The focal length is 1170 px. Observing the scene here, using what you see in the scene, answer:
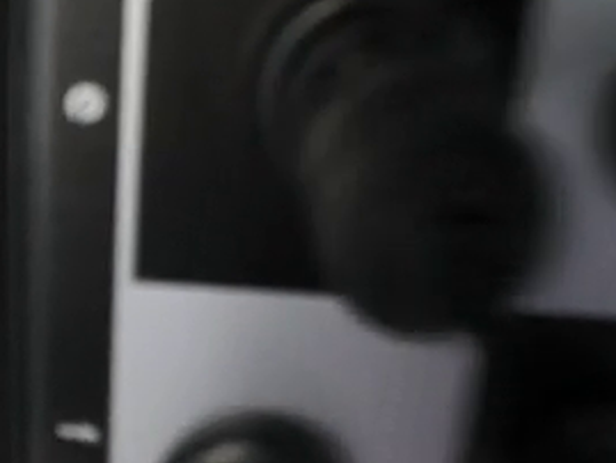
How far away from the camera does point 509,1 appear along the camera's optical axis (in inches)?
3.68

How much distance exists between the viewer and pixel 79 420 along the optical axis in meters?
0.106

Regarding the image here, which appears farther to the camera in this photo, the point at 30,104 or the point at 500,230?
the point at 30,104

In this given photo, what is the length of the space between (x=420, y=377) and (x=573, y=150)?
0.025 metres

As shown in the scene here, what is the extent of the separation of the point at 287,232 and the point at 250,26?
18 mm

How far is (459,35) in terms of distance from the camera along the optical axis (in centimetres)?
8.9

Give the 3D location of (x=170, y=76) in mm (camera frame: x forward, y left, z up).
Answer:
(94, 11, 13)

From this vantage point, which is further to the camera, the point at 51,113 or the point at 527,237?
the point at 51,113

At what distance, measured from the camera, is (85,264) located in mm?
100

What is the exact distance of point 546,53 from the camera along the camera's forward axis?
0.312ft

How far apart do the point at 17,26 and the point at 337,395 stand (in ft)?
0.142

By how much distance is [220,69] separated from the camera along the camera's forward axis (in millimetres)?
94

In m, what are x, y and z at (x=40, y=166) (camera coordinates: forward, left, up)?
(0.097, 0.023, 0.006)

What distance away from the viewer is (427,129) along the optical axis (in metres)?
0.057

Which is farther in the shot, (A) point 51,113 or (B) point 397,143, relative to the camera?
(A) point 51,113

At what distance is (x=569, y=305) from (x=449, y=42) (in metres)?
0.029

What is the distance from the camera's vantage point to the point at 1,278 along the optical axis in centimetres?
10.1

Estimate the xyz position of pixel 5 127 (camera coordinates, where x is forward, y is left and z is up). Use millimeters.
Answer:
(97, 25, 9)

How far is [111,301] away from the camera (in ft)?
0.334

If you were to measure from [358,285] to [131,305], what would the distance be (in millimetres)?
48
